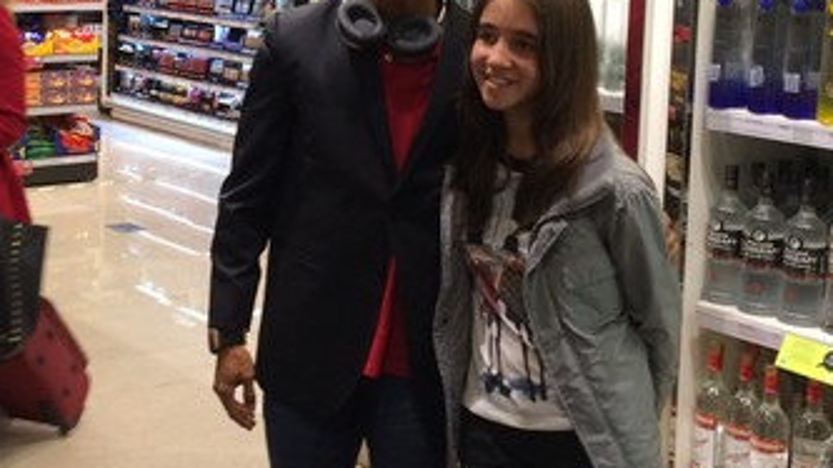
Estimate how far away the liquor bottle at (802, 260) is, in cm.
300.0
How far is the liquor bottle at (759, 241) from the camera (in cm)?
306.2
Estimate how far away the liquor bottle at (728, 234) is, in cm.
313.9
